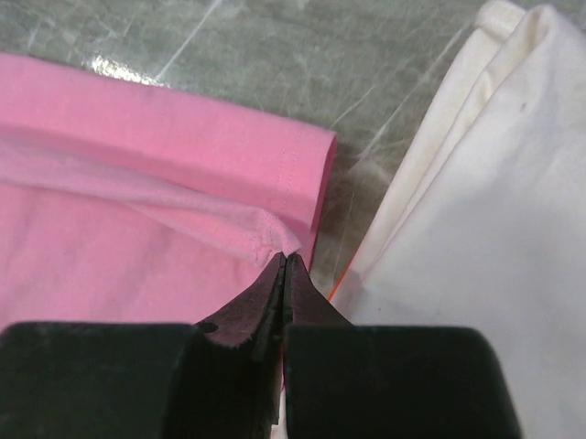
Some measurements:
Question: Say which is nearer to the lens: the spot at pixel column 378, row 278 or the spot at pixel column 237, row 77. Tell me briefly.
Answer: The spot at pixel column 378, row 278 is nearer the lens.

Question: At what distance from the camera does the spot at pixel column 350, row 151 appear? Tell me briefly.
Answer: Approximately 7.9 in.

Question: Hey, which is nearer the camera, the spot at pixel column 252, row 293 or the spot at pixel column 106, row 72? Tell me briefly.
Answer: The spot at pixel column 252, row 293 is in front.

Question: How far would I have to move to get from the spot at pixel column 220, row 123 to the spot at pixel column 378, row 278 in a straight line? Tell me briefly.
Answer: Close to 4.4 in.

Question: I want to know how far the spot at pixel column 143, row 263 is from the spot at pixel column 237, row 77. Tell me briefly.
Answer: Roughly 4.8 in.

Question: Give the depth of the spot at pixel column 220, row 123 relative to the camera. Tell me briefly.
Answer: Roughly 7.3 in from the viewpoint.

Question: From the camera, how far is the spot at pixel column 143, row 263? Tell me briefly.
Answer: The spot at pixel column 143, row 263 sits about 8.4 in away.

